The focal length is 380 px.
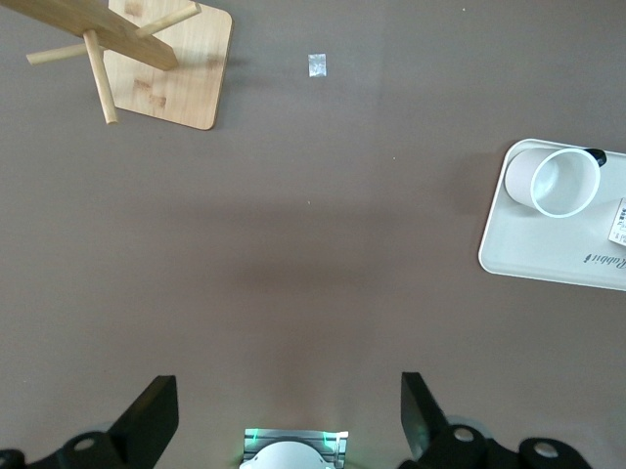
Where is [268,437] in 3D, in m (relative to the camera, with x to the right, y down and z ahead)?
(-0.089, 0.374, 0.707)

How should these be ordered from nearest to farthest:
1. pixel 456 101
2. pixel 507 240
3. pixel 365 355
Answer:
pixel 456 101
pixel 507 240
pixel 365 355

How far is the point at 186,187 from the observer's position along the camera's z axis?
1.879 ft

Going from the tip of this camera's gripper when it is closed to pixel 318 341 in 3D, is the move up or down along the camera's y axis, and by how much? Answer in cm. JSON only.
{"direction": "down", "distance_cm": 11.6}

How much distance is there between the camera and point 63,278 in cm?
60.6

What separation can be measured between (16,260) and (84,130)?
24.2 cm

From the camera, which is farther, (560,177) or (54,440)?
(54,440)

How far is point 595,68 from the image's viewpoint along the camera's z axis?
549 mm

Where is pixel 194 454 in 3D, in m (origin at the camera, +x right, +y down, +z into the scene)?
(-0.232, 0.411, 0.713)

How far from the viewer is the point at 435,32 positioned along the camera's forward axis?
0.53 metres

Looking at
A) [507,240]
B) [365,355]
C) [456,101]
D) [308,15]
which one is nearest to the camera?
[308,15]

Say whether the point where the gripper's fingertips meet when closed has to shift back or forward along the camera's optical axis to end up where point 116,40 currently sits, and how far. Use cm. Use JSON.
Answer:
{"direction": "forward", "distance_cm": 19.4}

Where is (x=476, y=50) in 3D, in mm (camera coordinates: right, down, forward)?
(229, -268, 535)

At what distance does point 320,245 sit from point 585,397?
1.932ft

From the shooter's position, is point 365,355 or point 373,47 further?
point 365,355

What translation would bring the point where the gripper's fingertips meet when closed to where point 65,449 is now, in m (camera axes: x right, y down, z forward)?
(-0.057, -0.005, -0.063)

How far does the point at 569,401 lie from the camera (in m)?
0.71

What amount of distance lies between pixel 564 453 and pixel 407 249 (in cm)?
52.9

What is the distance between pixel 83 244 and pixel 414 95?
55.5 cm

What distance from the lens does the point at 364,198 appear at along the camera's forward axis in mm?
589

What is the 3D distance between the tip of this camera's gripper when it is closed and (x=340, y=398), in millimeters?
575

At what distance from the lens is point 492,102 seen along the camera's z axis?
55.5 cm

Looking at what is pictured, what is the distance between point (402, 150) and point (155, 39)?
35.9 centimetres

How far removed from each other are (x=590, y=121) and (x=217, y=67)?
55.8cm

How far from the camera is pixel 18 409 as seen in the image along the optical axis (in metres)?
0.67

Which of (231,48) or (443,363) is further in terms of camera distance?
(443,363)

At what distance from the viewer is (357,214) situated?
1.951ft
